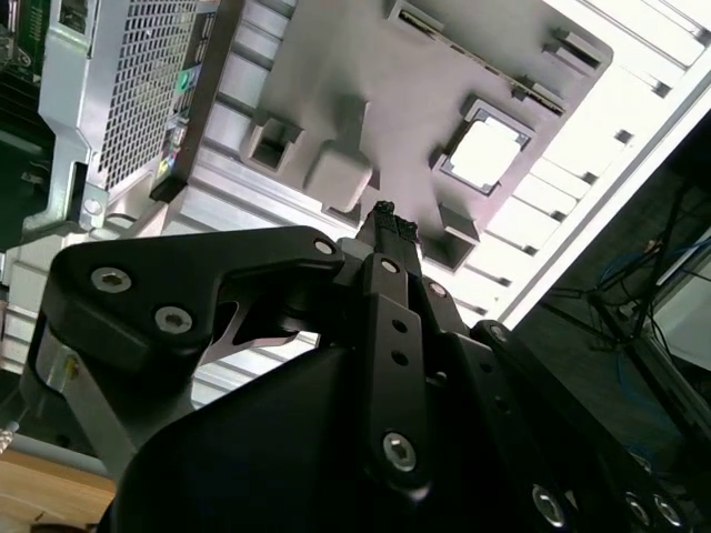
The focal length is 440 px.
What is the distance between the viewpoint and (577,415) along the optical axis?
0.098 metres

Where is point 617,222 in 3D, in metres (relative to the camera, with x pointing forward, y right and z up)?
(1.288, 0.776, 0.123)

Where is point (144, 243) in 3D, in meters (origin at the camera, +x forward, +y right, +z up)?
(0.085, -0.040, 0.004)

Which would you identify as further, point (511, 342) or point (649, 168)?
point (649, 168)

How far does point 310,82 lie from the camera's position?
333 mm

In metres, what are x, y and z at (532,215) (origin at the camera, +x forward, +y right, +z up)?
(0.390, 0.159, 0.043)

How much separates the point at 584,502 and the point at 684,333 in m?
1.581

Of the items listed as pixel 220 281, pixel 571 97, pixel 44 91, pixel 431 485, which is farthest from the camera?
pixel 571 97

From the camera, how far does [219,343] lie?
0.095 m

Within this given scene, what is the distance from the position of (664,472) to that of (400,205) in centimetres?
225.1

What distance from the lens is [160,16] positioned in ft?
0.729

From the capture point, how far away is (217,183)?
1.267ft

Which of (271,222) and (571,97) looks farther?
(271,222)

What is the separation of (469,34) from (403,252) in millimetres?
242

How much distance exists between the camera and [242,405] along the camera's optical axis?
66 mm

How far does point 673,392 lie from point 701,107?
2.893 feet

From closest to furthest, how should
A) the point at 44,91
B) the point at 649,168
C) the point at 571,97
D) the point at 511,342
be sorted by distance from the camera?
the point at 511,342, the point at 44,91, the point at 571,97, the point at 649,168

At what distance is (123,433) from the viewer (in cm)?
6.4

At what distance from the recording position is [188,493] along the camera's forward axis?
0.052 metres

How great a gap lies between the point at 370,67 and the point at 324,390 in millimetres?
301

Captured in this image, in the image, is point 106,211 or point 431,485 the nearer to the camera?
point 431,485

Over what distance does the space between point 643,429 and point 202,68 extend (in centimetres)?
211.6

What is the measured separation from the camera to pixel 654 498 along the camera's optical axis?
82mm
